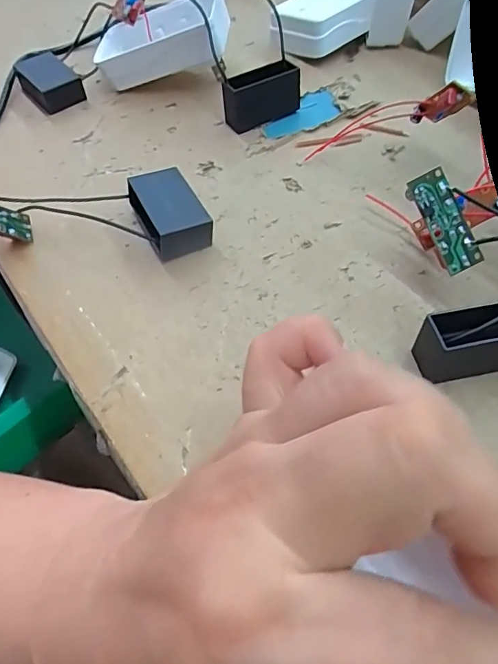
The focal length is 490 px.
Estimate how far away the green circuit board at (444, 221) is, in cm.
21.1
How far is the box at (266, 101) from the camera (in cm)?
31.6
